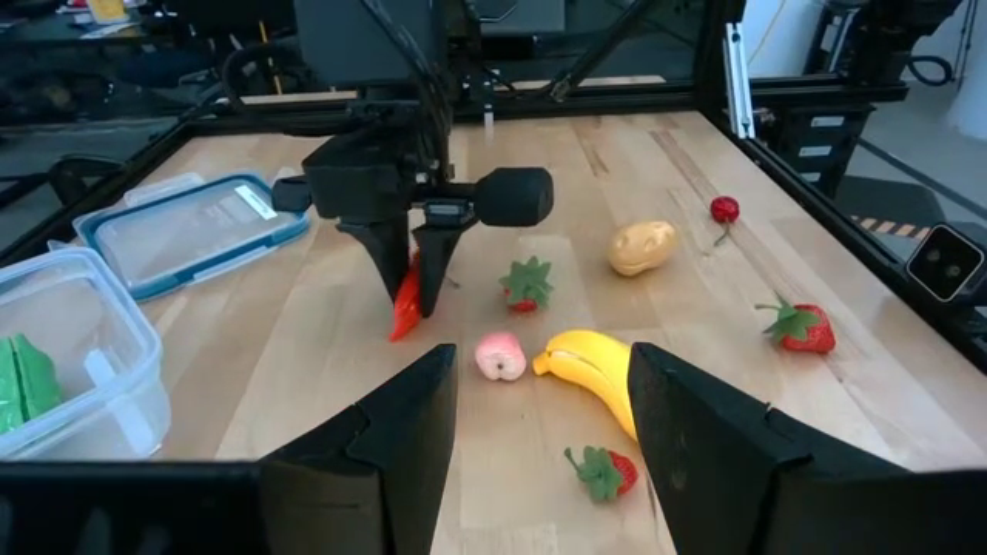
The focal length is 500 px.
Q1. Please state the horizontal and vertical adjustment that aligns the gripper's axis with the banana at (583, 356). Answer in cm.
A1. 4.0cm to the right / 8.7cm down

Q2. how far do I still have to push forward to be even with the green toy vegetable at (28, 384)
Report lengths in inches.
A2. roughly 5.9in

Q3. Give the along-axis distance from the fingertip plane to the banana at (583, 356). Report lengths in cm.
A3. roughly 16.7cm

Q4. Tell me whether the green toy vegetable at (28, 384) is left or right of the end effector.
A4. left

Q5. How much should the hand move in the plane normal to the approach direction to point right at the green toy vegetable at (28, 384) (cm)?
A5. 28.2cm to the left / 9.7cm down

